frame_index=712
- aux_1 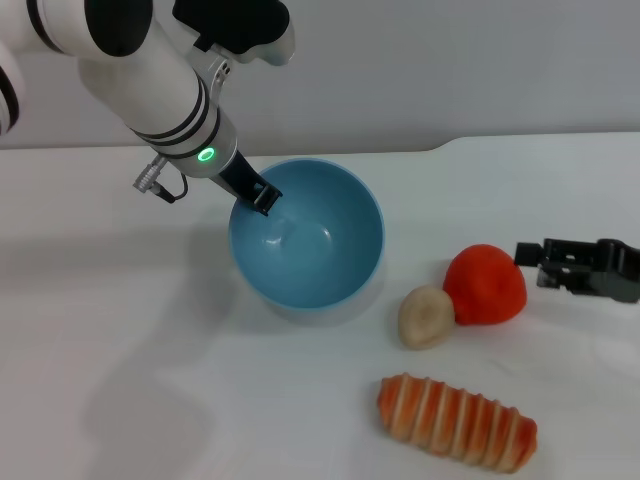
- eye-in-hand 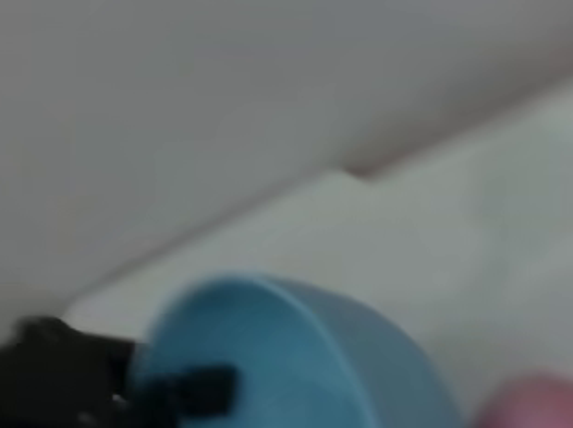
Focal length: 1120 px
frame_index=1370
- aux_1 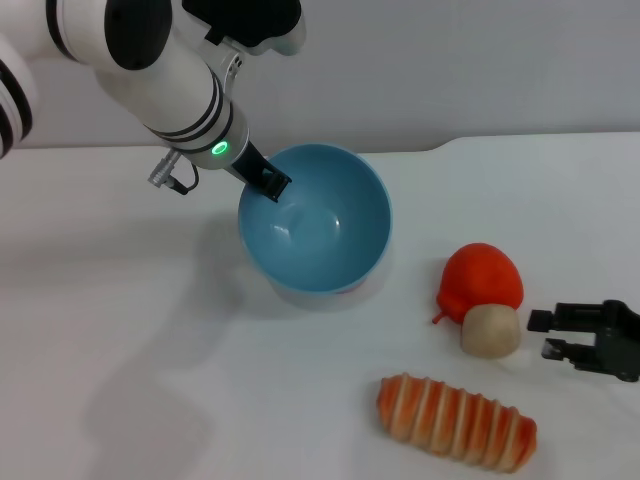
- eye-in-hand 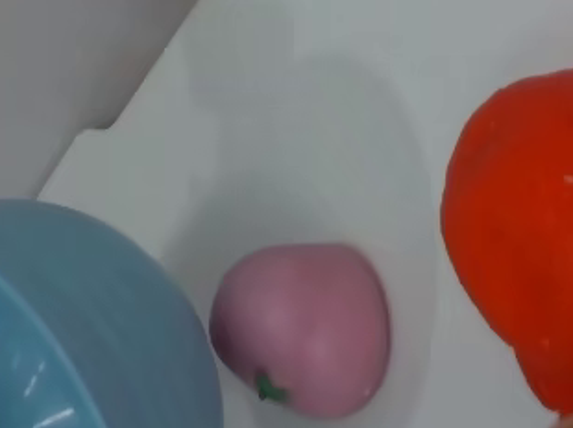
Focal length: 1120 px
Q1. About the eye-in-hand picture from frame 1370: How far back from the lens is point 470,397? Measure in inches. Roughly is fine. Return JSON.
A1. {"estimate_in": 13}

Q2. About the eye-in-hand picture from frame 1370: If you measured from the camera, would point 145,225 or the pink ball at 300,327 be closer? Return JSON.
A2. {"estimate": "pink ball at 300,327"}

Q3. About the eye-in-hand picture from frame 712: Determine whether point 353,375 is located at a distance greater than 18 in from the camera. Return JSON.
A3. {"estimate": false}

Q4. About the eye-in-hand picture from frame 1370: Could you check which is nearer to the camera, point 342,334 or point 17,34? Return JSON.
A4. {"estimate": "point 342,334"}

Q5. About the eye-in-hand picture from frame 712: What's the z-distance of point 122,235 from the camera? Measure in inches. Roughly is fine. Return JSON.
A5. {"estimate_in": 32}

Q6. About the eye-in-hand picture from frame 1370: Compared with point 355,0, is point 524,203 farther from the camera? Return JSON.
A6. {"estimate": false}

